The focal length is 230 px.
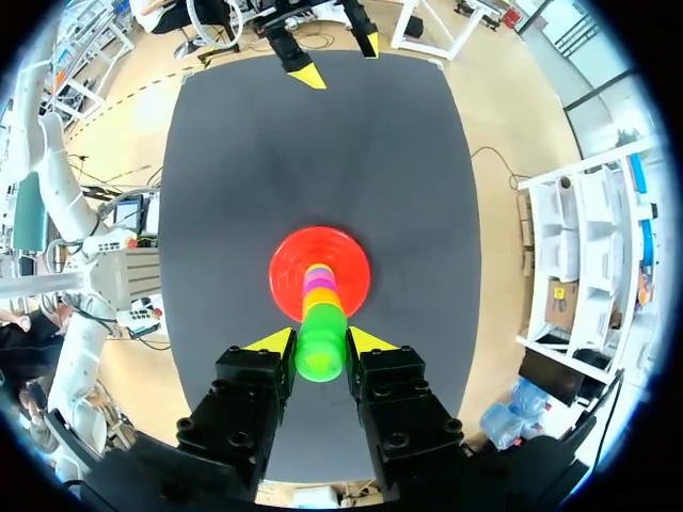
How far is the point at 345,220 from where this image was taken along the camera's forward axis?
0.390 m

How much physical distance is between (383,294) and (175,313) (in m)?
0.420

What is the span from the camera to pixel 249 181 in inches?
15.12

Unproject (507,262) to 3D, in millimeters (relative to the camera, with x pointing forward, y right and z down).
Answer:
(1138, 1173, 90)

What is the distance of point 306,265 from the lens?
0.363 metres

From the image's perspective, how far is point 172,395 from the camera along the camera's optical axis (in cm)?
115.3

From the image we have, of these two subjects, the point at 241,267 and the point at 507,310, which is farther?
the point at 507,310

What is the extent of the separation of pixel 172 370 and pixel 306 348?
173.1 cm

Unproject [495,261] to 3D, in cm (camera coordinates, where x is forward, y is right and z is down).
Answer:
(113.9, 105.4, 8.0)

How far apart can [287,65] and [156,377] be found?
2008mm

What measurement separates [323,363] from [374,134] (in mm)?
412

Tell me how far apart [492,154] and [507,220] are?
18.10 inches

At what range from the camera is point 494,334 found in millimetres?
1144

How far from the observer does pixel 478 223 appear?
0.397 m

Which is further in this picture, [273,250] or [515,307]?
[515,307]

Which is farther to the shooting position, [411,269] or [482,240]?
[482,240]

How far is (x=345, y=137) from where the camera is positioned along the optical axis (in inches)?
15.33

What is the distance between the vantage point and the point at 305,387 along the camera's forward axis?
38.7cm

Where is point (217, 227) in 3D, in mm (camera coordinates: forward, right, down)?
(382, -206, -40)

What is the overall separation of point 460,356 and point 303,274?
388mm

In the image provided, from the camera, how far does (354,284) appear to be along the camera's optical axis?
367 mm
